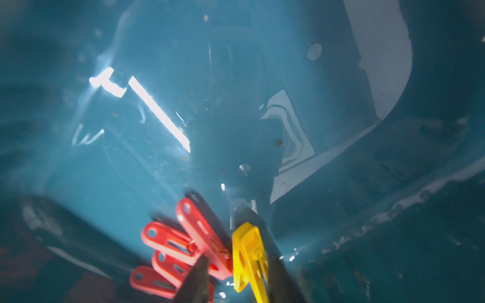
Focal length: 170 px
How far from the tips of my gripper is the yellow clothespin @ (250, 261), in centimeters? 1.7 centimeters
